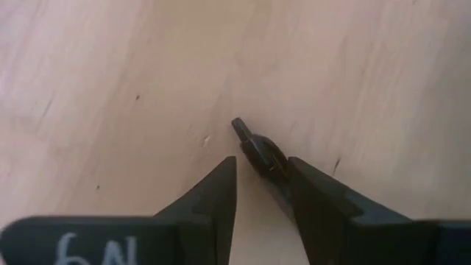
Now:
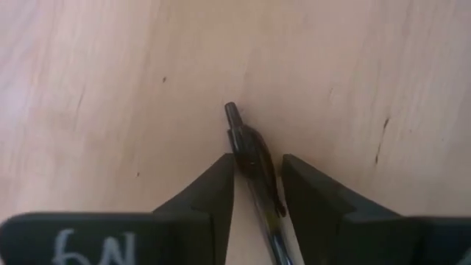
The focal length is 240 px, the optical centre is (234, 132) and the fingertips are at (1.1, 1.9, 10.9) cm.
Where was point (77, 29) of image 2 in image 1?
[55, 36]
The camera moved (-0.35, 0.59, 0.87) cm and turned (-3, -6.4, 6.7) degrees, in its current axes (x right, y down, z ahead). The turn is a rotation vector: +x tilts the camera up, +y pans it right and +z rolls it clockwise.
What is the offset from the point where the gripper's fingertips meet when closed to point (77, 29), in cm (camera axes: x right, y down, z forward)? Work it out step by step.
In image 1: (55, 36)
Lens distortion: small
Without the rotation = (55, 36) rotated by (3, 6.4, -6.7) degrees = (81, 48)
Parallax in y = 48 - 29 = 19 px
Pixels from centre = 48 - 132 = -84 px
Depth = (focal length * move down - pixels from centre * move ahead) / parallax = (240 * 0.59 - (-84) * 0.87) / 19 = (141.6 - (-73.08)) / 19 = 214.68 / 19 = 11.3 cm
Right of the camera = (x - centre x) * depth / focal length = (77 - 234) * 11.3 / 240 = -7.4 cm
Down from the camera = (y - centre y) * depth / focal length = (29 - 132) * 11.3 / 240 = -4.8 cm
From the fingertips = (right, down, depth) - fingertips = (-7.4, -4.8, 11.3) - (1.1, 1.9, 10.9) = (-8.5, -6.7, 0.4) cm
Between the fingers? no
